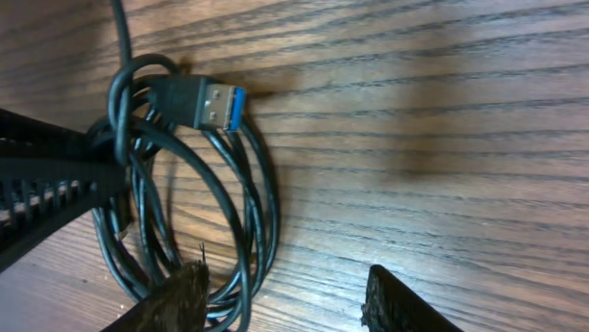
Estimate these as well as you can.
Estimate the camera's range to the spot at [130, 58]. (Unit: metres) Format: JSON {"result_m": 0.139}
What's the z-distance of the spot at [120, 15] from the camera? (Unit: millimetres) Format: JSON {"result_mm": 134}
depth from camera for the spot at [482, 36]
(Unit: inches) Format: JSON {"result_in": 3.8}
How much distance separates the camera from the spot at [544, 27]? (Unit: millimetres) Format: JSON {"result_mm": 90}
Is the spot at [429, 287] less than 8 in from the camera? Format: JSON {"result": true}
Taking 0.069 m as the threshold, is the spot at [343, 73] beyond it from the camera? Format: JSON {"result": true}
